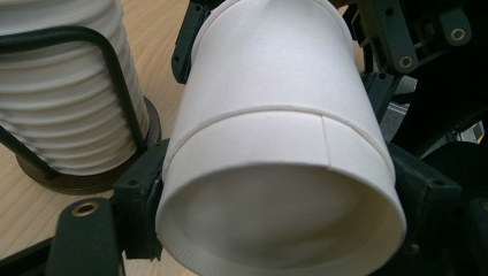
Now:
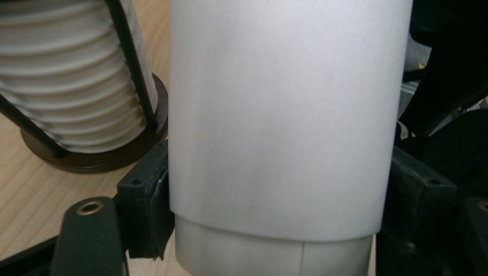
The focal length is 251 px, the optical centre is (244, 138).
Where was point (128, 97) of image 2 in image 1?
[120, 124]
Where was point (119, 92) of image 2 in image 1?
[111, 120]
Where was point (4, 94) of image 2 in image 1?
[1, 124]
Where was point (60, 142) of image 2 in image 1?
[52, 164]
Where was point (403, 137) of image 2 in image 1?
hidden
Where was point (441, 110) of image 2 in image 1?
[426, 136]
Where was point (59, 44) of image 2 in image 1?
[55, 82]
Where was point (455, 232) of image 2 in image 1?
on the gripper
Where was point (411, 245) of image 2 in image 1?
on the gripper
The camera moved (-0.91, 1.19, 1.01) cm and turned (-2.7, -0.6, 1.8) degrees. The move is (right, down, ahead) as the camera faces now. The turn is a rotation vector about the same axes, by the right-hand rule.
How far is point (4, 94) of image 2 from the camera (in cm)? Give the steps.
In image 1: (1, 124)
Lens distortion: small
Without the rotation = (1, 124) rotated by (2.7, 0.6, -1.8) degrees = (5, 120)
Parallax in y = 120 - 94 = 26 px
Pixels from centre = 120 - 138 = -18 px
Depth = (focal length × move down - pixels from centre × move ahead) / parallax = (251 × 1.19 - (-18) × 1.01) / 26 = (298.69 - (-18.18)) / 26 = 316.87 / 26 = 12.2 cm
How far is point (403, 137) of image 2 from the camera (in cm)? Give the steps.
In image 1: hidden, so can't triangulate
Depth by eye ≈ 34.2 cm
